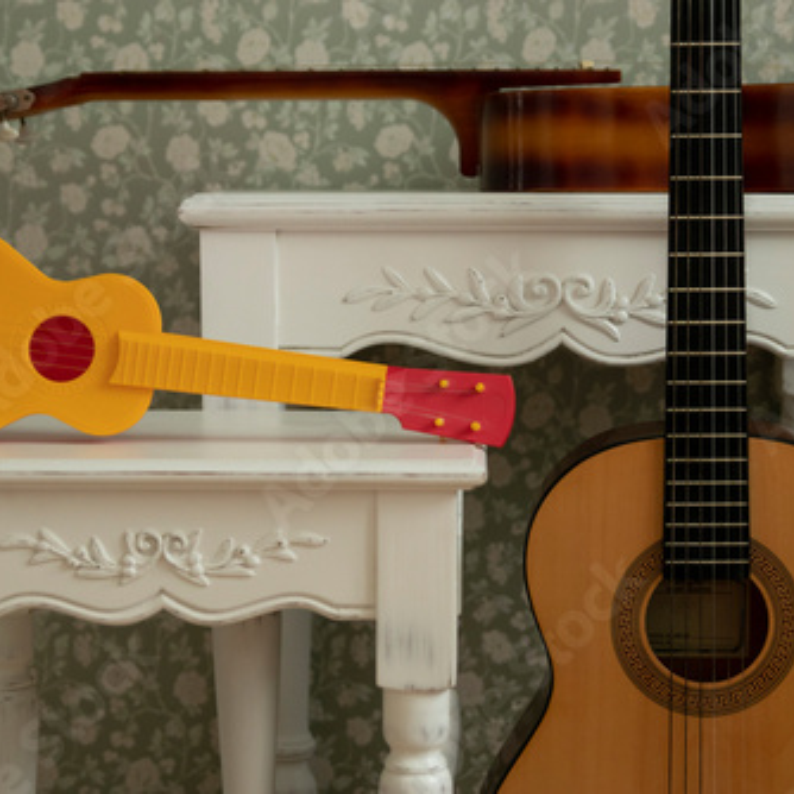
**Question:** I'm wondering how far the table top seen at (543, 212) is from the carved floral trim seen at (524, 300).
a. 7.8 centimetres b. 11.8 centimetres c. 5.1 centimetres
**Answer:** a

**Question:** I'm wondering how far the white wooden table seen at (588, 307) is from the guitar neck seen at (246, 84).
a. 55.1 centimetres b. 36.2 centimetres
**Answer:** b

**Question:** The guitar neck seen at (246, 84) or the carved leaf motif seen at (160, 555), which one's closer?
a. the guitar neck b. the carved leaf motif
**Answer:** b

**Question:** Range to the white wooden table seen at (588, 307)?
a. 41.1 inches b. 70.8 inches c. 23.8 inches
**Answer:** b

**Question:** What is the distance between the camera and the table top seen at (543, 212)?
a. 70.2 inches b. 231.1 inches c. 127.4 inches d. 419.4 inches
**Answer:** a

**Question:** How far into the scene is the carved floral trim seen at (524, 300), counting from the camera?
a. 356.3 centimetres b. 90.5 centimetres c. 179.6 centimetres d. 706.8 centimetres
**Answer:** c

